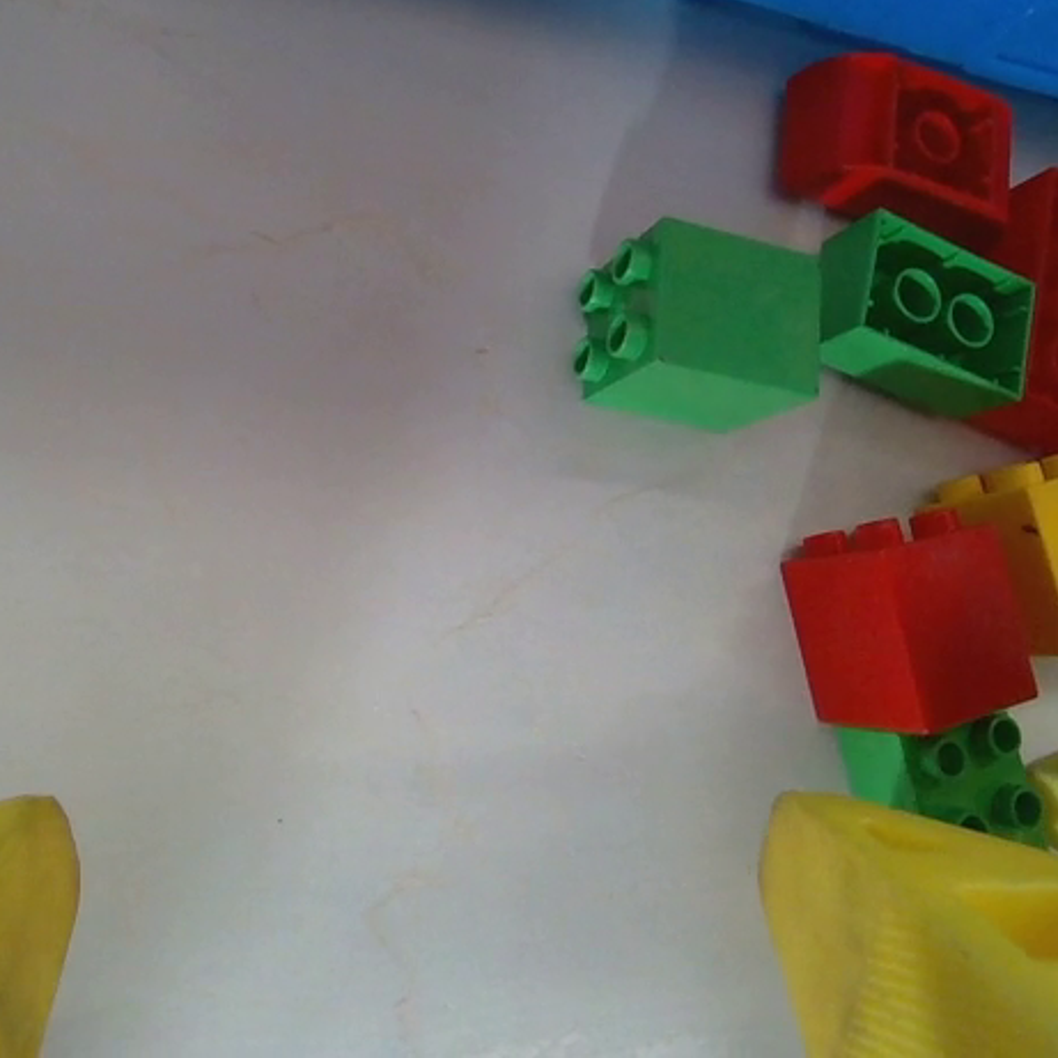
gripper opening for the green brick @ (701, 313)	50 mm
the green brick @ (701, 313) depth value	179 mm
